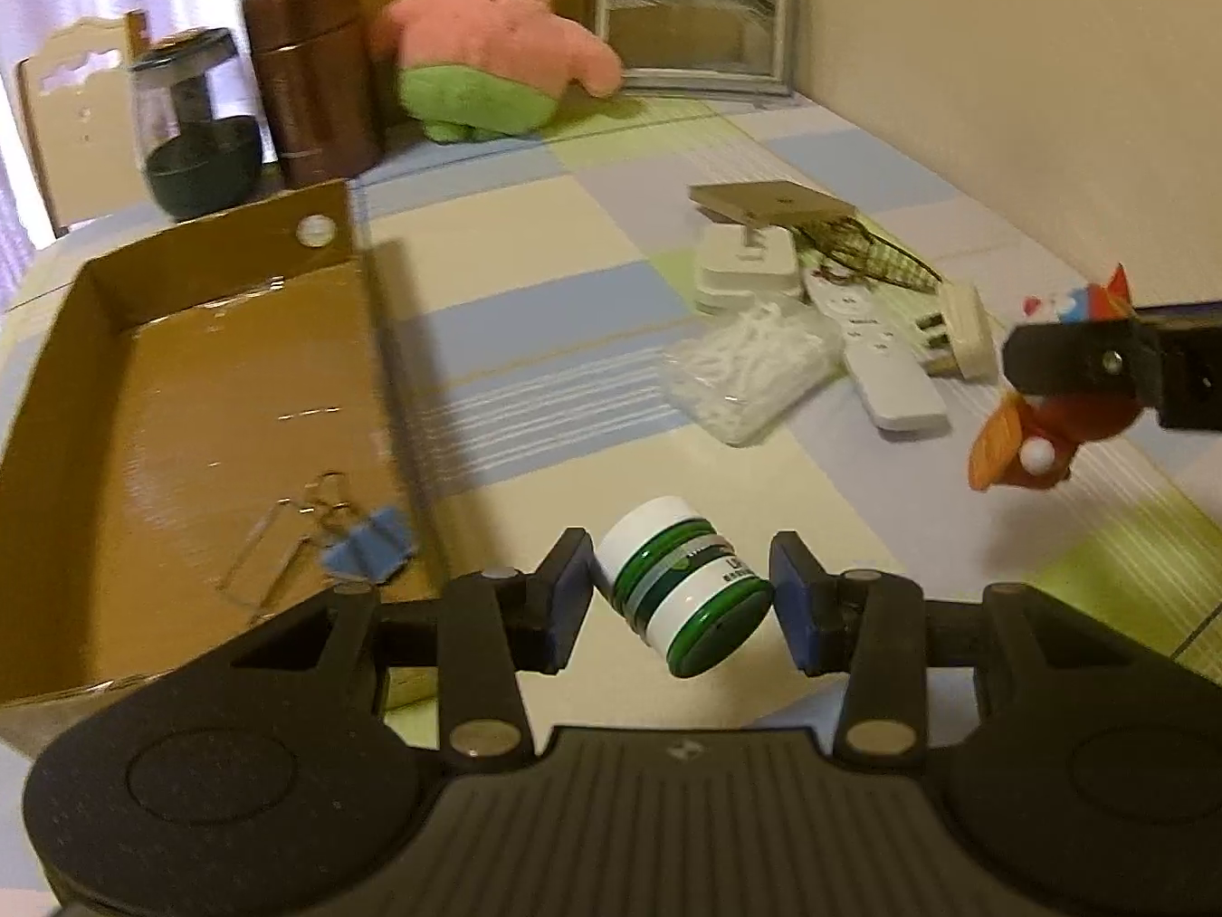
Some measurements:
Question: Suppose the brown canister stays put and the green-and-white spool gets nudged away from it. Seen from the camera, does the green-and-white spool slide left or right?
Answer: right

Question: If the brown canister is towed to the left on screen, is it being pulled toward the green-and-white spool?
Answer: no

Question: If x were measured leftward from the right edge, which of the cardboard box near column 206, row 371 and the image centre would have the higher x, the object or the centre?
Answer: the object

